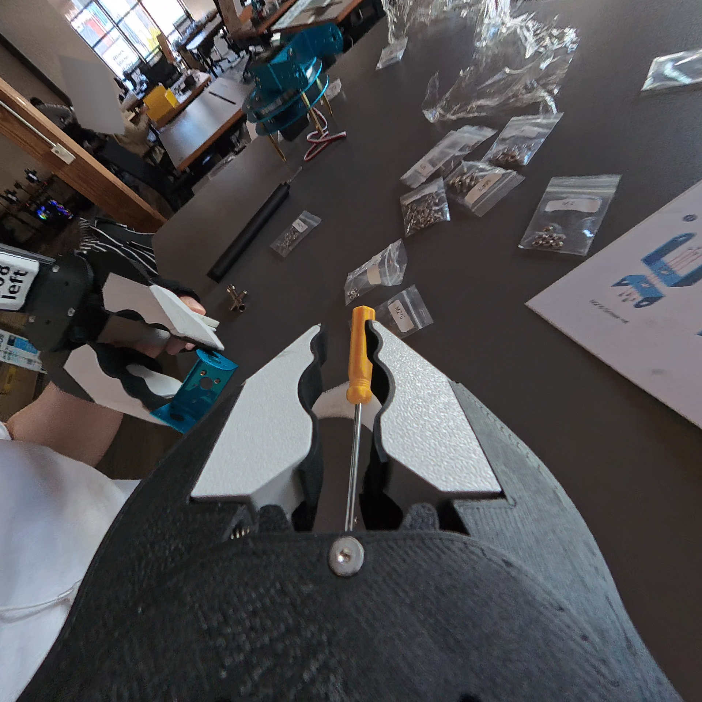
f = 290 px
Estimate the extra distance from the camera to pixel (498, 114) compared with pixel (77, 497). Give it in mm.
Roughly 52 mm.
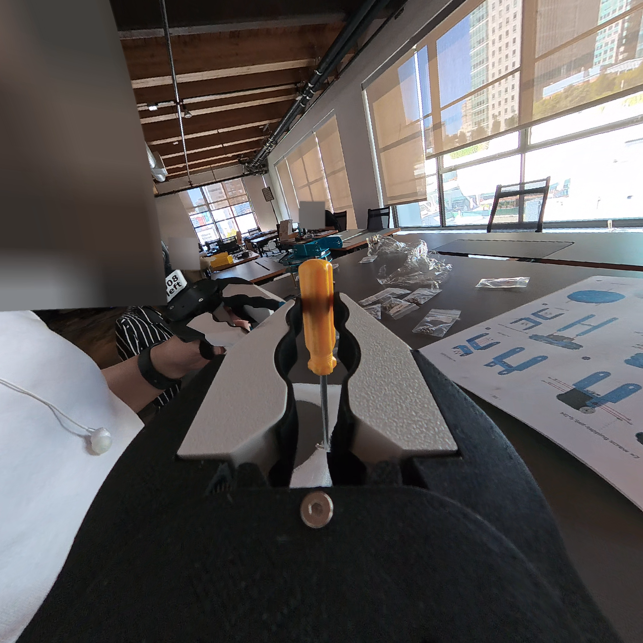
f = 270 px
Estimate the extra distance from the camera to pixel (443, 356) compared with pixel (582, 566). Give it in mm.
Roughly 163 mm.
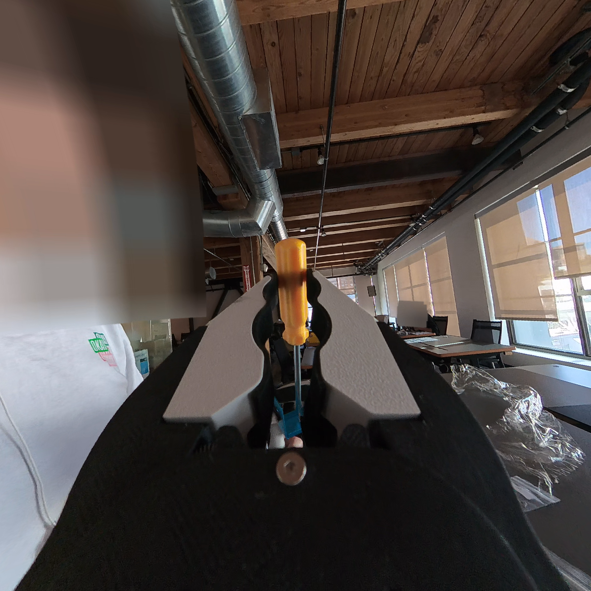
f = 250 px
Estimate the extra distance from the camera to pixel (480, 233) compared with pixel (312, 60). Give it in mm.
Roughly 2451 mm.
